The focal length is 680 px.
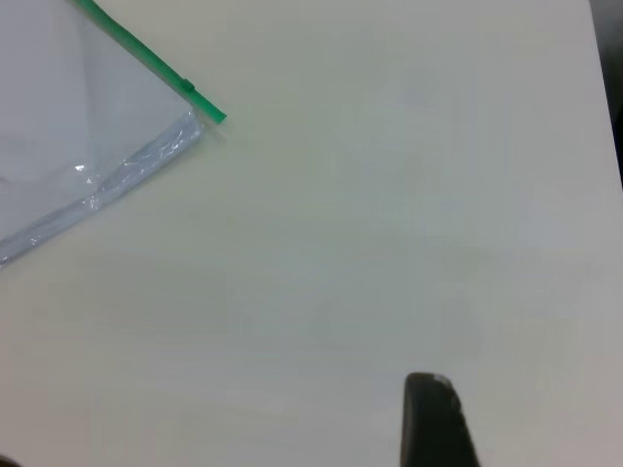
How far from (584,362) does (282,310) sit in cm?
22.0

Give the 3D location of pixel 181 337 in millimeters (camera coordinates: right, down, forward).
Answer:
(-92, 74, 479)

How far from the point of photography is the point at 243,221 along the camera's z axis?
0.53m

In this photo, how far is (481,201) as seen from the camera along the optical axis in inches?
22.14

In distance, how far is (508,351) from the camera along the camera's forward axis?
0.50m

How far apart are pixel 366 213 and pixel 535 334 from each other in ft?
0.51

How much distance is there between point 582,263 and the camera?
0.54 metres

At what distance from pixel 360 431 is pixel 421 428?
1.212 feet

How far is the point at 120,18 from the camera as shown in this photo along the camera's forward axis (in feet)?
2.07

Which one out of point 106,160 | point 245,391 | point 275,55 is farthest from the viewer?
point 275,55

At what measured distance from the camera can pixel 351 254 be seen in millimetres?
526

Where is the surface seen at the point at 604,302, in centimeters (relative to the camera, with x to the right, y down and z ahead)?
(22.1, 5.2, 52.6)

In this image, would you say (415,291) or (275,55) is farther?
(275,55)

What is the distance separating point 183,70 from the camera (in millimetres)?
605

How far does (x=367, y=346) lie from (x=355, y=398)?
3.9 cm

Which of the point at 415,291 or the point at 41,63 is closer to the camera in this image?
the point at 415,291

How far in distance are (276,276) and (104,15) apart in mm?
309

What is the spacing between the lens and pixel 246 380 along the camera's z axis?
18.43 inches

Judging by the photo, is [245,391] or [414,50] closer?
[245,391]

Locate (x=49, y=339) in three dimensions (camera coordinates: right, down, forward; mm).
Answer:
(-182, 73, 470)

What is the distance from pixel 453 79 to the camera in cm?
62.8

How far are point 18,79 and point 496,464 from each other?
48.5cm

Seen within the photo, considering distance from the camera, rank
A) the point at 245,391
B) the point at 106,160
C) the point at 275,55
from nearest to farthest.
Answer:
the point at 245,391 → the point at 106,160 → the point at 275,55
